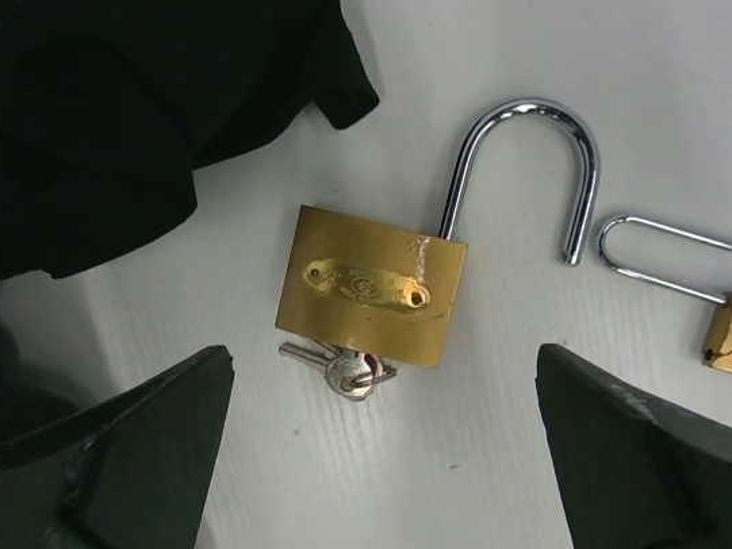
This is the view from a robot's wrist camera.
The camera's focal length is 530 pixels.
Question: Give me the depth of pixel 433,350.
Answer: 20.2 cm

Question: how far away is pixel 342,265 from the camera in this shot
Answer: 20.3 cm

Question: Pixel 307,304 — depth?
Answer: 20.6 cm

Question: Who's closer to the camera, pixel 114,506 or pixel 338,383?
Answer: pixel 114,506

